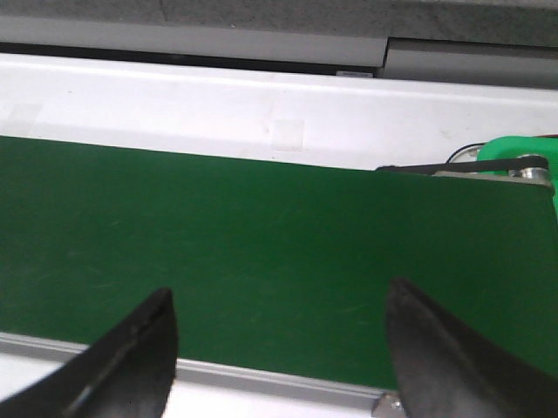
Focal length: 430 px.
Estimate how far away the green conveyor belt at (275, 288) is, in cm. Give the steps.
Real size ≈ 14.3 cm
Opposite edges: (268, 370), (287, 164)
Apparent size = √((287 - 268)² + (370 - 164)²) = 207 px
Depth = focal length × real size / apparent size = 430 × 14.3 / 207 = 29.7 cm
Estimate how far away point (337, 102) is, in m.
0.450
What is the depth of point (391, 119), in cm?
43.4
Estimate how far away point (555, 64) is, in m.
0.428
